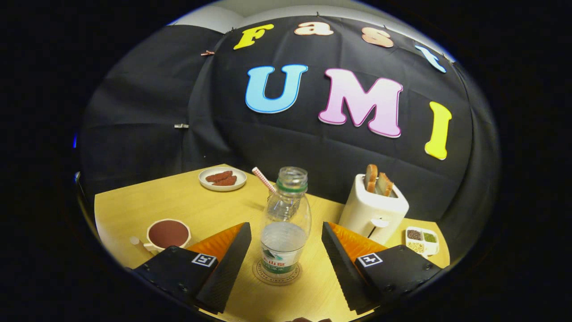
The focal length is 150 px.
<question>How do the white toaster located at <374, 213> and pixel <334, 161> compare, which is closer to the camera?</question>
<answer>The nearer one is the white toaster located at <374, 213>.</answer>
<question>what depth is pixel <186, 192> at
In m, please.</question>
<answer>Roughly 0.433 m.</answer>
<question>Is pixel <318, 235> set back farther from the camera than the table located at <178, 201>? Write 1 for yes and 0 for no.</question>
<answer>0</answer>
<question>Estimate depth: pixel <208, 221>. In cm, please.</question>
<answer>Close to 32.0 cm.</answer>
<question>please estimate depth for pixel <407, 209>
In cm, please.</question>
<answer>Approximately 20.0 cm.</answer>
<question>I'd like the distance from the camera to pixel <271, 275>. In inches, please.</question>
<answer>6.6 in from the camera.</answer>
